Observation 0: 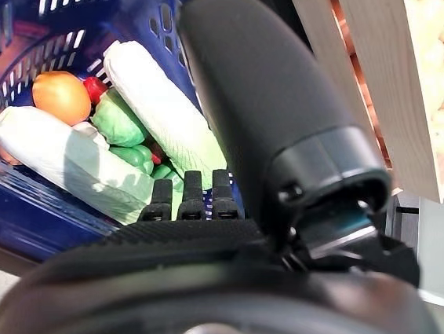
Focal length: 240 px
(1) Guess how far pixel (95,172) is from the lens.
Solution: 31.1 cm
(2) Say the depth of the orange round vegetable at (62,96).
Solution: 33.6 cm
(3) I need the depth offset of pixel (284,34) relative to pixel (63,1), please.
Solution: -14.9 cm
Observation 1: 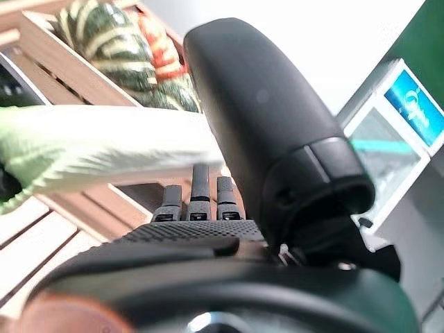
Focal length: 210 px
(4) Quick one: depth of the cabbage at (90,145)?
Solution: 18.7 cm
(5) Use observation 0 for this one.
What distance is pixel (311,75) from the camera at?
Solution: 6.2 cm
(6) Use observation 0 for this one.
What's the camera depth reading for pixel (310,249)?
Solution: 5.6 cm
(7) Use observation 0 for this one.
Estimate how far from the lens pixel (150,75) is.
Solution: 31.9 cm
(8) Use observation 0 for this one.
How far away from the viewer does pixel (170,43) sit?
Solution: 31.7 cm
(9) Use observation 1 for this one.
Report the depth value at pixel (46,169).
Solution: 18.3 cm
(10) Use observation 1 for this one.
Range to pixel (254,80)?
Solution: 6.5 cm
